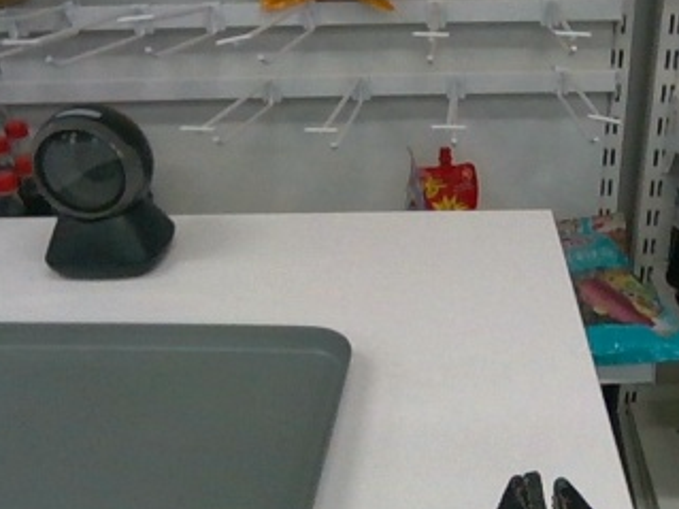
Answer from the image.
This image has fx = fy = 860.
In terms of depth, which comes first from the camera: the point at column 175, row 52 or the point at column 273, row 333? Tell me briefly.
Should be the point at column 273, row 333.
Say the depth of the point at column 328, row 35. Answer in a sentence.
It's roughly 1.20 meters from the lens.
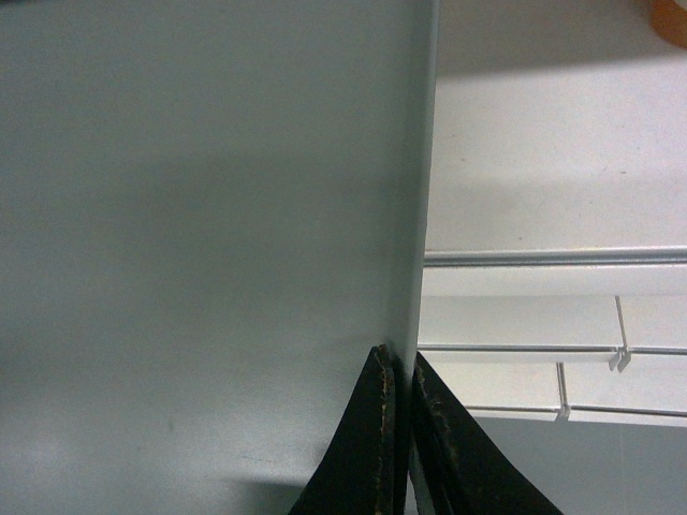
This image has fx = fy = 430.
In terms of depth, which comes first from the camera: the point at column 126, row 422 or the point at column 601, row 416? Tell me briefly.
Should be the point at column 126, row 422.
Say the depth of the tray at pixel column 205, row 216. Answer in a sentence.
It's roughly 0.13 meters from the lens.
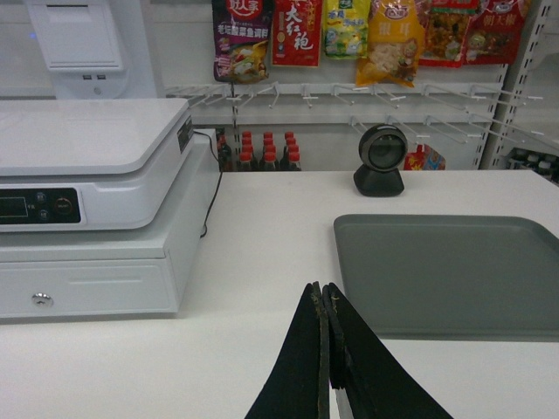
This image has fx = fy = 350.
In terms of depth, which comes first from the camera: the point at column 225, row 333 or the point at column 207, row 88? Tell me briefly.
Should be the point at column 225, row 333.
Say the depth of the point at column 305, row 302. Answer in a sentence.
It's roughly 0.09 meters from the lens.
